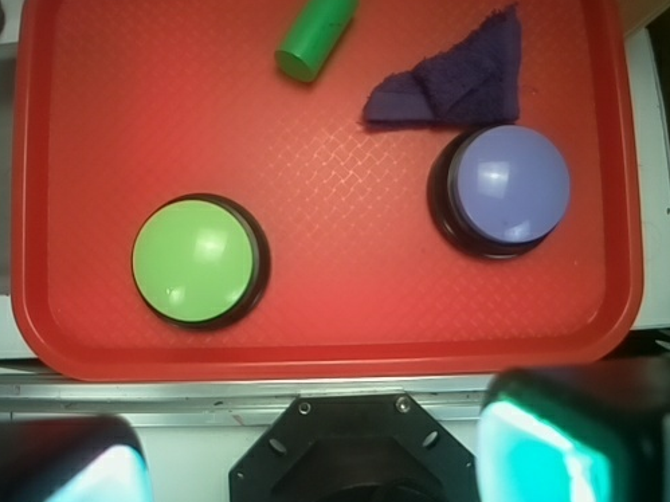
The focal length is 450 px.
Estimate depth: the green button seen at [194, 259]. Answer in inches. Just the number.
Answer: 9.8
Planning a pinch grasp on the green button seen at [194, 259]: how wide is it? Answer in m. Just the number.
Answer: 0.071
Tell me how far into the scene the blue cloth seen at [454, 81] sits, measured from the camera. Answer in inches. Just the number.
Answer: 10.5
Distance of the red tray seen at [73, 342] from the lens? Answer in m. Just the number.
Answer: 0.276
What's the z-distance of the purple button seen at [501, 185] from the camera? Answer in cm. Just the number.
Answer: 25.5
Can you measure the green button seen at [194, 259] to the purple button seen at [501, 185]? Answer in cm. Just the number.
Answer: 18.2
